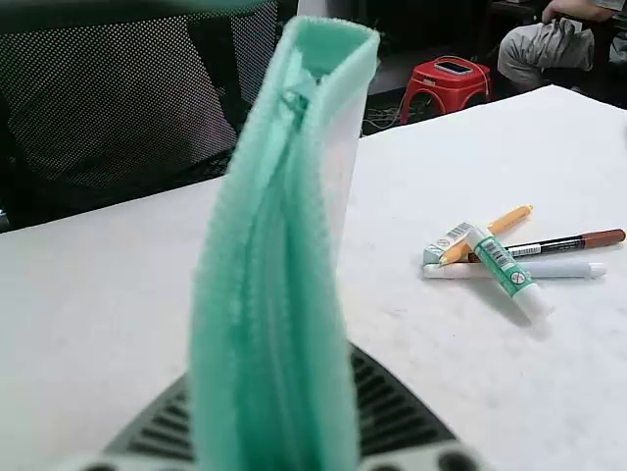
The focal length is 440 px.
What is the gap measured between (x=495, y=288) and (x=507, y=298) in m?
0.013

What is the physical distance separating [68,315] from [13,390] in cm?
6.8

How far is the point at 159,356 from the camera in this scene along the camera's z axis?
0.313 m

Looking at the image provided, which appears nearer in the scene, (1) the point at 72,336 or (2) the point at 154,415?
(2) the point at 154,415

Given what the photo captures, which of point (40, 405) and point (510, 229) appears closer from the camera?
point (40, 405)

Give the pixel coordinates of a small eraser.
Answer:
[446,242]

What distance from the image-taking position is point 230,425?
11.6cm

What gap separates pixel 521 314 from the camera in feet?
1.093

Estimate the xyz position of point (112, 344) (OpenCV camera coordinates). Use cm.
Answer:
(-14.8, 7.8, 32.5)

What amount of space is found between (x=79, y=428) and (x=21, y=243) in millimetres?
246

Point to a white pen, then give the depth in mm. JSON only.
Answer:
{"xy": [568, 269], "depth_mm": 361}

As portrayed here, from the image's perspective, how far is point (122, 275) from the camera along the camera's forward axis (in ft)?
1.265

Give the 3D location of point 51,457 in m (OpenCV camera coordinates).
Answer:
(-0.156, 0.130, 0.262)

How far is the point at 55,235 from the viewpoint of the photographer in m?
0.446

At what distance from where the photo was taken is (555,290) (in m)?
0.352

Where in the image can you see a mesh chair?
[109,88]

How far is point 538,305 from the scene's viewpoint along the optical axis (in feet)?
1.044

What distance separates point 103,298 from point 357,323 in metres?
0.208

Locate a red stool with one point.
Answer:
(446,78)

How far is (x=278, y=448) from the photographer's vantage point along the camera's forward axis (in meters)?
0.121

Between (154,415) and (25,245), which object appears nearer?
(154,415)
